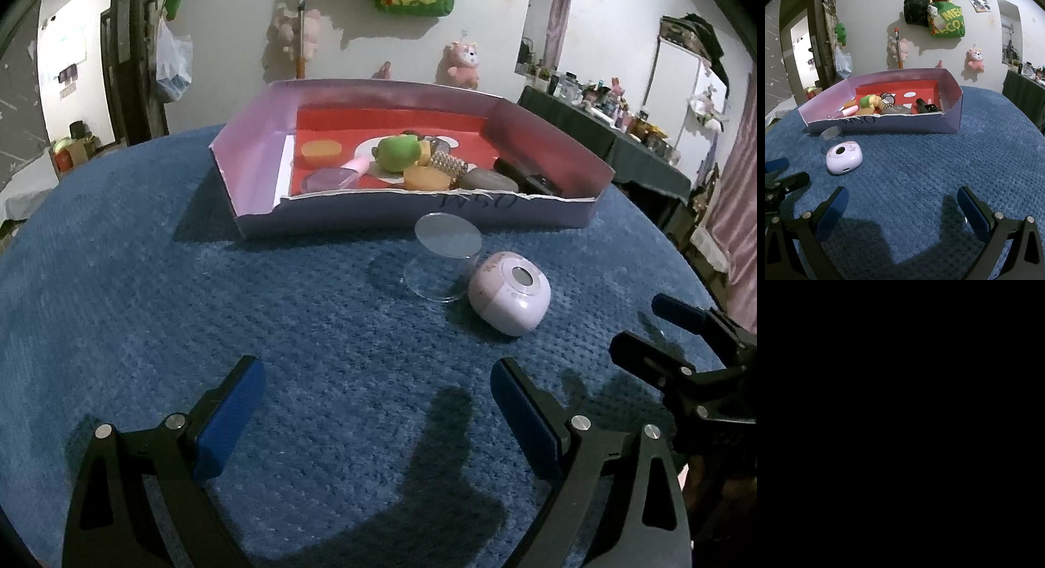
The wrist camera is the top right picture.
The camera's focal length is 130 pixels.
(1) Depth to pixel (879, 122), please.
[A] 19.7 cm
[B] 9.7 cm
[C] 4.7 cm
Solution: A
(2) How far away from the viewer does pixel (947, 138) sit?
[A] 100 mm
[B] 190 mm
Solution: B
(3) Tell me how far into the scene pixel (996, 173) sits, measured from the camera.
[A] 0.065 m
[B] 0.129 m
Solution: B
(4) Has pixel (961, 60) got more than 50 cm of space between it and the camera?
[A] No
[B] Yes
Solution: B
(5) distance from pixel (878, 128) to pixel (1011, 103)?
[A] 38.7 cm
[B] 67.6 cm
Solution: A
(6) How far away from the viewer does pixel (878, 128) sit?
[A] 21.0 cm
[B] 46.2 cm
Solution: A
